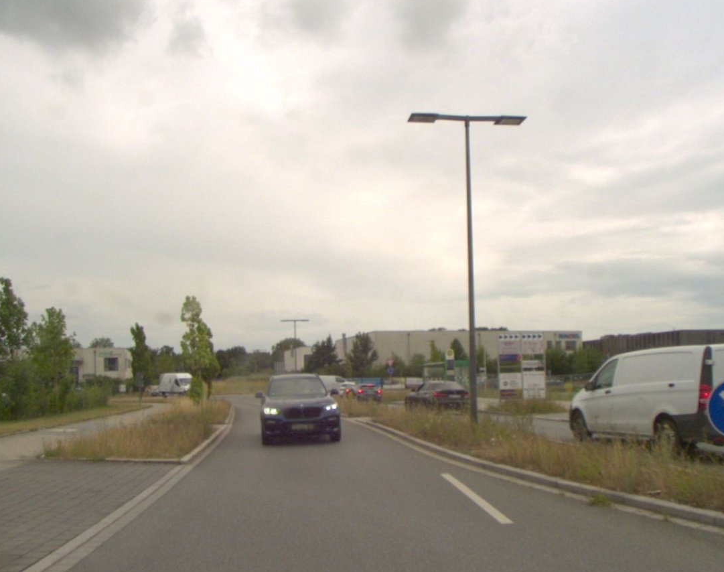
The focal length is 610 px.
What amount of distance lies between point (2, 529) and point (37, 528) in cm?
38

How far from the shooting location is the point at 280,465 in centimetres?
1105

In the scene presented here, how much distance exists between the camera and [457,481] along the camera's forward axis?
345 inches

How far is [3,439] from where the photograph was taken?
1571 cm

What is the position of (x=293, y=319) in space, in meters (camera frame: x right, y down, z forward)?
(-6.44, 3.20, 54.68)

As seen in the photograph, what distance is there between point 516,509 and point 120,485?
6.00 metres

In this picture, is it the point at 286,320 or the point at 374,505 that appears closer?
the point at 374,505

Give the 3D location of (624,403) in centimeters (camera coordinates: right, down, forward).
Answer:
(484, 224, 1152)

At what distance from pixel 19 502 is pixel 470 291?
9.49 m

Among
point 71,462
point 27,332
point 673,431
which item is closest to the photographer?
point 673,431

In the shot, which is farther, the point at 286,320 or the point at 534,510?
the point at 286,320

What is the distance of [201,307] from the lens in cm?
3098

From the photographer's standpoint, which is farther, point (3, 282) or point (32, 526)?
point (3, 282)

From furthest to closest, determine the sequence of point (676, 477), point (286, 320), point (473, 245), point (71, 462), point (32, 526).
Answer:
1. point (286, 320)
2. point (473, 245)
3. point (71, 462)
4. point (676, 477)
5. point (32, 526)

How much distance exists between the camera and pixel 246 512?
278 inches

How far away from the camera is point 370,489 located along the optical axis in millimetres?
8430

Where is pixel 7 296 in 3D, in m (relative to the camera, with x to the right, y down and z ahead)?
(-17.07, 0.51, 28.36)

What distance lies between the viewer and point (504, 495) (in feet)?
25.2

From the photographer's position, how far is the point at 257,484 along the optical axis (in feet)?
29.5

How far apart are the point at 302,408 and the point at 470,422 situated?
3.74m

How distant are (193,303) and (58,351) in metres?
10.6

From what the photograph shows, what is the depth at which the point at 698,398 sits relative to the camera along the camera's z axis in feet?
31.2

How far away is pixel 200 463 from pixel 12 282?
2217cm
